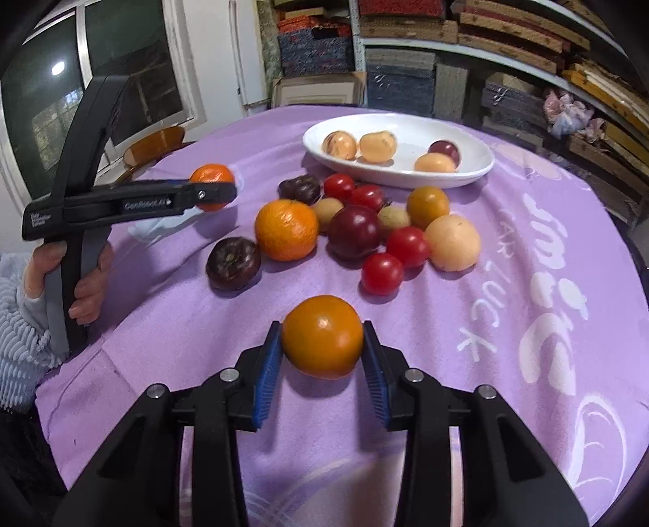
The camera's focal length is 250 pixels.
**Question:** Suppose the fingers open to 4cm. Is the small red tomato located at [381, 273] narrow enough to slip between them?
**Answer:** yes

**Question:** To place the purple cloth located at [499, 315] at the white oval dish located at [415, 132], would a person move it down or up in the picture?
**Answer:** up

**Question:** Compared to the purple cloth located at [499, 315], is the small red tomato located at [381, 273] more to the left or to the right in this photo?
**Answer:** left

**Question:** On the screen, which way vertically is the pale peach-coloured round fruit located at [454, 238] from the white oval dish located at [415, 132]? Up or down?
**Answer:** down

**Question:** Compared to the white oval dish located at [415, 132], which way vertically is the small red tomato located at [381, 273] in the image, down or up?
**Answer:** down

